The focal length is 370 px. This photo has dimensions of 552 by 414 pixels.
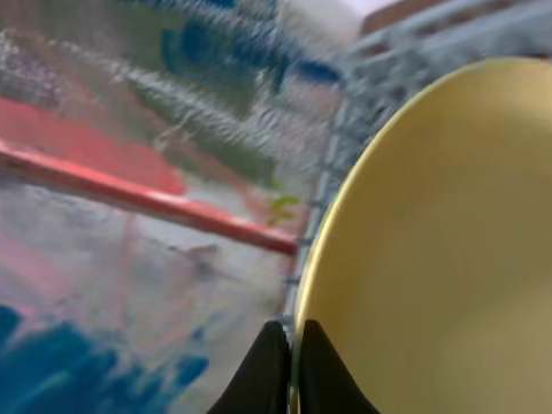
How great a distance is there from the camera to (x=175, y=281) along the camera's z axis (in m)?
0.546

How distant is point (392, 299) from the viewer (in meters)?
0.105

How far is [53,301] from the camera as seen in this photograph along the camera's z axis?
1.537 ft

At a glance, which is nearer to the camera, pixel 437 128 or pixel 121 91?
pixel 437 128

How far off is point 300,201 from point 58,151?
361 millimetres

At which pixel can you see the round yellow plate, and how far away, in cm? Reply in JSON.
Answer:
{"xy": [490, 253], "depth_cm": 11.4}

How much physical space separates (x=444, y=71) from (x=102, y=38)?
0.415 m

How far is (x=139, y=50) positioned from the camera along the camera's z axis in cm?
48.6

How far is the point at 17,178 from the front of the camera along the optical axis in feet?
1.435

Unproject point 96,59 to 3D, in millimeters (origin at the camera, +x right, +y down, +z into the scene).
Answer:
(-221, -182, 463)

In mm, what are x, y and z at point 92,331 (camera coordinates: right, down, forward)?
(-241, 165, 495)

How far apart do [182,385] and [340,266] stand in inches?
21.84

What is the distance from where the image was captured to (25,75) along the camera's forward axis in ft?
1.409

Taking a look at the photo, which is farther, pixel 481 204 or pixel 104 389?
pixel 104 389

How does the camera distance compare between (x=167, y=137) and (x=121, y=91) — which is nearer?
(x=121, y=91)

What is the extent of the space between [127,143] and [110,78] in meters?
0.081

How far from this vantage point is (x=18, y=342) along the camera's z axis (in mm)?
454

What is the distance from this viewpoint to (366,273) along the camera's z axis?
10.3cm
